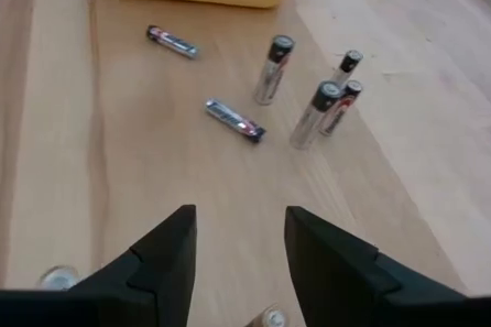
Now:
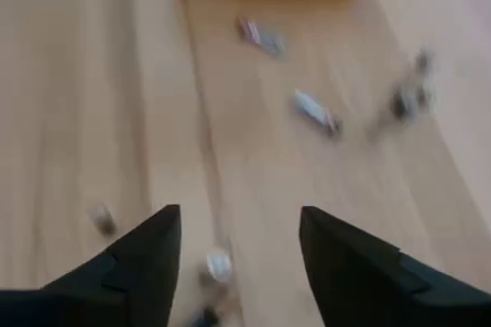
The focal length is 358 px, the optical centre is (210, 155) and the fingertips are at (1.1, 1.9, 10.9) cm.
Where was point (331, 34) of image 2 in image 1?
[252, 43]
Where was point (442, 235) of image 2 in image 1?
[385, 239]
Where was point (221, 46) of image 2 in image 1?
[128, 51]
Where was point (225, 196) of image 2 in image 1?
[112, 208]
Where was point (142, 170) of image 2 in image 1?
[5, 178]
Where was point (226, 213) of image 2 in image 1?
[110, 227]
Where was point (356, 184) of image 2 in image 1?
[280, 194]
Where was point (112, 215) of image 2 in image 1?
out of view
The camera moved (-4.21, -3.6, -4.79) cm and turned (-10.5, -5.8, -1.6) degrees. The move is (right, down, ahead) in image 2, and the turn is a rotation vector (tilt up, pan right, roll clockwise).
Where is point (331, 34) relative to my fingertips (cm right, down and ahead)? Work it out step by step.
In image 1: (252, 43)
Lens distortion: small
Corrected for the turn = (252, 43) rotated by (10.5, 5.8, 1.6) degrees = (299, -35)
Shift in y = -35 - 34 = -69 px
Pixels from centre = -35 - 155 = -190 px
Depth = (focal length * move down - pixels from centre * move ahead) / shift = (358 * (-3.6) - (-190) * (-4.79)) / (-69) = (-1288.8 - 910.1) / (-69) = -2198.9 / (-69) = 31.9 cm
Right of the camera = (x - centre x) * depth / focal length = (331 - 210) * 31.9 / 358 = 10.8 cm
Down from the camera = (y - centre y) * depth / focal length = (34 - 155) * 31.9 / 358 = -10.8 cm
From the fingertips = (right, down, depth) - fingertips = (10.8, -10.8, 31.9) - (1.1, 1.9, 10.9) = (9.7, -12.7, 21.0) cm
Would the fingertips close on that exact spot? no
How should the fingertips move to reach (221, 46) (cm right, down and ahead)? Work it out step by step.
In image 1: (128, 51)
Lens distortion: small
Corrected for the turn = (128, 51) rotated by (10.5, 5.8, 1.6) degrees = (165, -24)
Shift in y = -24 - 46 = -70 px
Pixels from centre = -24 - 155 = -179 px
Depth = (focal length * move down - pixels from centre * move ahead) / shift = (358 * (-3.6) - (-179) * (-4.79)) / (-70) = (-1288.8 - 857.41) / (-70) = -2146.21 / (-70) = 30.7 cm
Right of the camera = (x - centre x) * depth / focal length = (221 - 210) * 30.7 / 358 = 0.9 cm
Down from the camera = (y - centre y) * depth / focal length = (46 - 155) * 30.7 / 358 = -9.3 cm
From the fingertips = (right, down, depth) - fingertips = (0.9, -9.3, 30.7) - (1.1, 1.9, 10.9) = (-0.2, -11.2, 19.8) cm
Would the fingertips close on that exact spot? no
